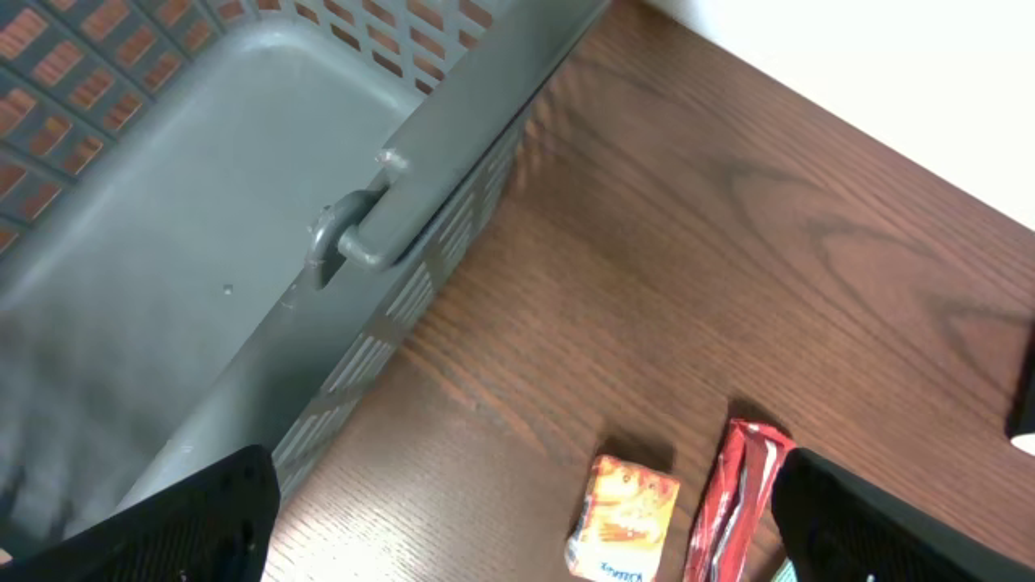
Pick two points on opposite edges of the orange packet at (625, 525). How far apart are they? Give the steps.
True span ≈ 5.3 cm
Opposite edges: (582, 512), (664, 538)
Span in pixels = sqrt((664 - 582)^2 + (538 - 512)^2) = 86 px
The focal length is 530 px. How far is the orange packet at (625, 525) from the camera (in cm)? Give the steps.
Depth = focal length * true span / span in pixels = 530 * 5.3 / 86 = 32.7 cm
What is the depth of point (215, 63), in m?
0.343
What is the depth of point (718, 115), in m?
0.418
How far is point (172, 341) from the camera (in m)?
0.313
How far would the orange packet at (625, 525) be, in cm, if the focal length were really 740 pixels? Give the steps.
Depth = focal length * true span / span in pixels = 740 * 5.3 / 86 = 45.6 cm
